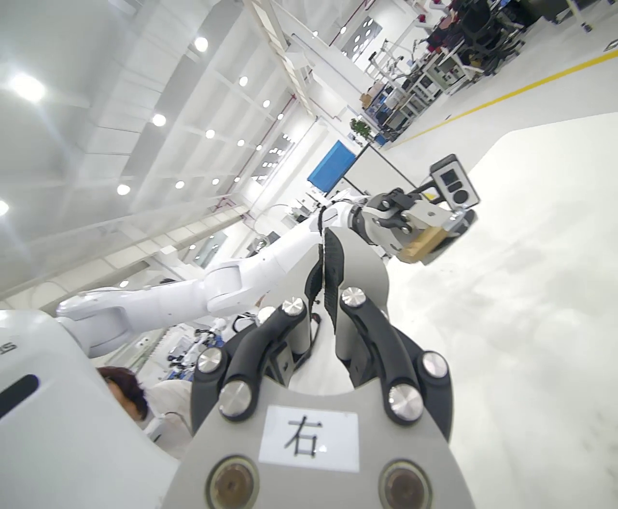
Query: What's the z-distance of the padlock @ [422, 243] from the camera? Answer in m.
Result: The depth of the padlock @ [422, 243] is 0.19 m.
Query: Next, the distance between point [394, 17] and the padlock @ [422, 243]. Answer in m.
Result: The direct distance between point [394, 17] and the padlock @ [422, 243] works out to 7.73 m.
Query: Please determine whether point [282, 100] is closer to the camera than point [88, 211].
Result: No.
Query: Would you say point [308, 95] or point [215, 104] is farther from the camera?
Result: As for point [308, 95] and point [215, 104], the farther away is point [308, 95].
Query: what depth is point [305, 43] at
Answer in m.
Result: The depth of point [305, 43] is 4.38 m.
